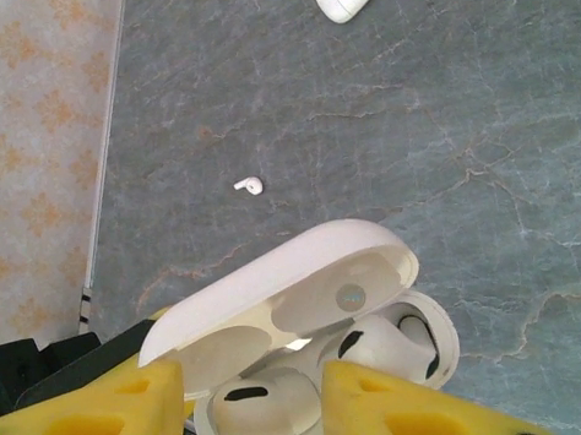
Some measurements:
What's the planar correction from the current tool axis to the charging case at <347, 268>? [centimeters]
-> 1.7 cm to the right and 2.3 cm up.
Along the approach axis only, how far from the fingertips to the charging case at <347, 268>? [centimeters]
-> 0.5 cm.
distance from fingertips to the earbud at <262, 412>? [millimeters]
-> 6 mm.
